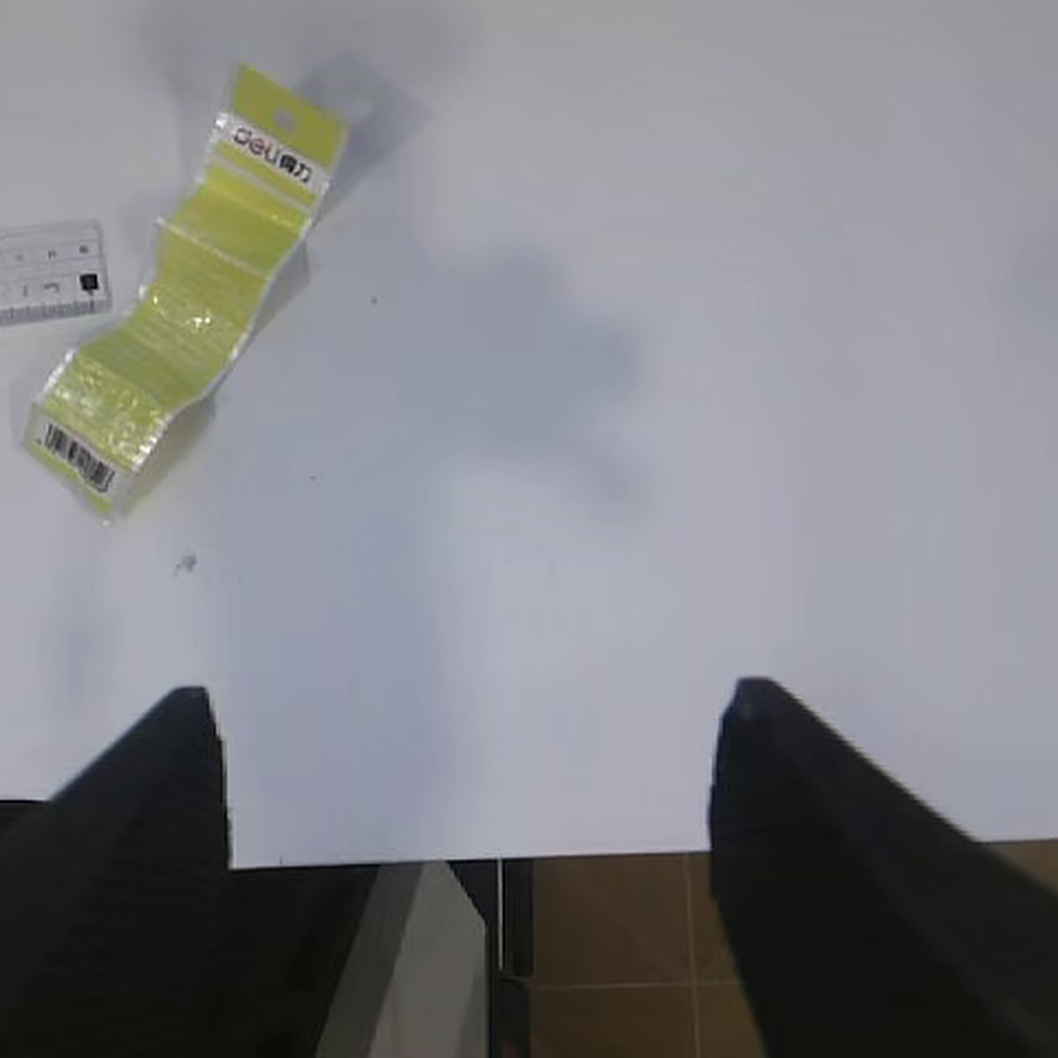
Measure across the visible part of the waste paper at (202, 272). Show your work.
True size ~ 13.9 cm
Edge pixels: (73, 482), (310, 100)
Size in pixels = sqrt((310 - 73)**2 + (482 - 100)**2) = 450 px
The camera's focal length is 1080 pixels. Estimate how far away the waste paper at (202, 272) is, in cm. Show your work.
Distance from the camera = focal length * true size / size in pixels = 1080 * 13.9 / 450 = 33.4 cm
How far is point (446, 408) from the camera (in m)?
0.344
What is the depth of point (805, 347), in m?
0.338
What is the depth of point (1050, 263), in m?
0.333
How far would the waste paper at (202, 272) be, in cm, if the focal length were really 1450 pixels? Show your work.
Distance from the camera = focal length * true size / size in pixels = 1450 * 13.9 / 450 = 44.8 cm
